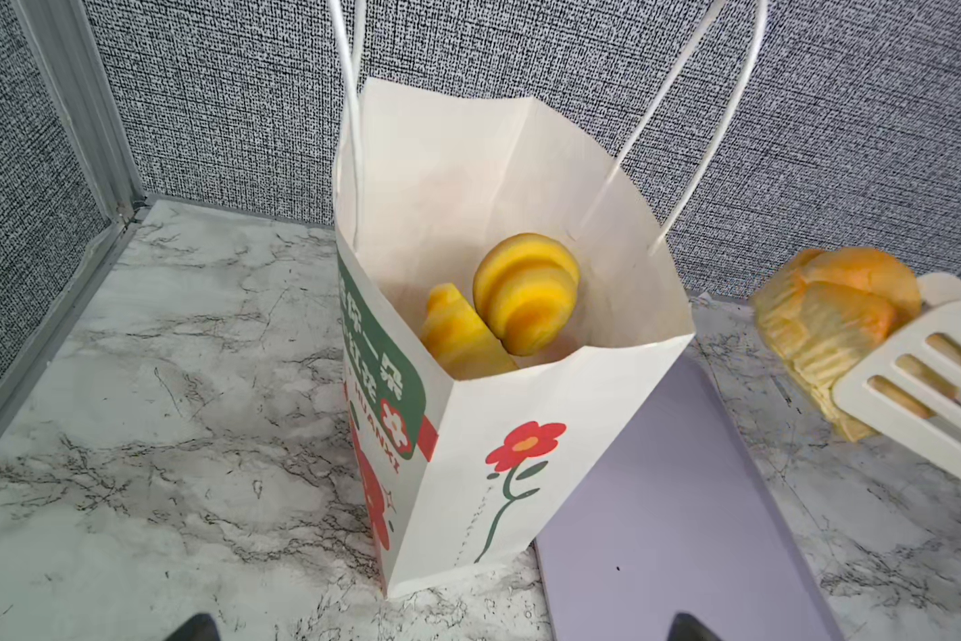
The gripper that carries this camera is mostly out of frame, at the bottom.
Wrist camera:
Determine whether the gripper is lined up with the white paper bag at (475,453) to a tolerance of 1.3cm. Reply YES or NO. NO.
Determine whether the gripper is lined up with the glossy yellow bread roll at (529,273) to a tolerance of 4cm. Reply YES or NO. NO.
How far off are the gripper fingertips from the lilac tray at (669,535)? Answer in a sentence. Distance is 40.2cm.
What's the forward offset of the glossy yellow bread roll at (529,273) from the fingertips along the tool axis? Tell me briefly. Still 18.3cm.
how far do I still have to push forward to be even with the white paper bag
Tell me briefly. 9.6cm along the approach axis.
